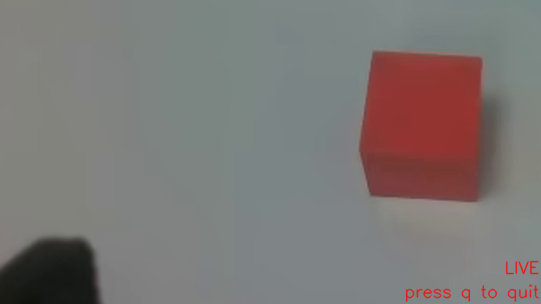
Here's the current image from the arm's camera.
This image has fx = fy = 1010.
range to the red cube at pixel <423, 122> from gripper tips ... 9.2 inches
